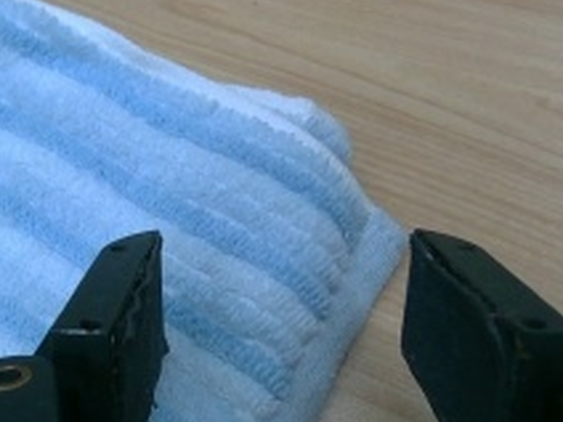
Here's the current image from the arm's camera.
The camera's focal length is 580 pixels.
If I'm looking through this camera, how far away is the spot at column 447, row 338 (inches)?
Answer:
approx. 3.4 inches
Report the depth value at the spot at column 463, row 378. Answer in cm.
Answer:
approx. 8.2 centimetres
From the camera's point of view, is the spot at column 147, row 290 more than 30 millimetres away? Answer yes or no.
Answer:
yes
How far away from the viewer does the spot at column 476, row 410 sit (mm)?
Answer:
approx. 79 millimetres
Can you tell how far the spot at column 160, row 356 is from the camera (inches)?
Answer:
approx. 4.1 inches
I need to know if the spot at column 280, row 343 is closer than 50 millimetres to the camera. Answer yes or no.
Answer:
no
